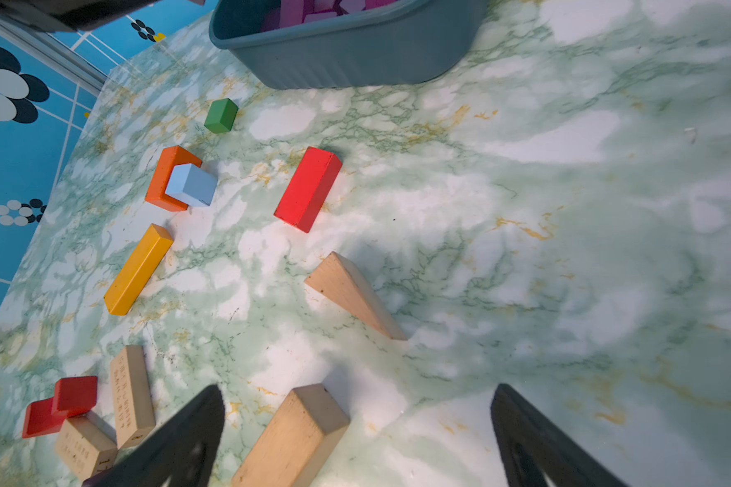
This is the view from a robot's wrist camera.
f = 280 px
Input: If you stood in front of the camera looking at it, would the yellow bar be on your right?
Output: Yes.
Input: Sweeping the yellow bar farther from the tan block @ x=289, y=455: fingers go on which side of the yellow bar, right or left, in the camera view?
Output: Right.
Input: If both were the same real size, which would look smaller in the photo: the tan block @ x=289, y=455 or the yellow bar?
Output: The yellow bar.
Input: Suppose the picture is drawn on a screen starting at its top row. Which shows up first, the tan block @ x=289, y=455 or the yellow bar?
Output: The yellow bar.
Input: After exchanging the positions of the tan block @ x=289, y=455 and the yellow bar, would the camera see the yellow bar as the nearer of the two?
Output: Yes.
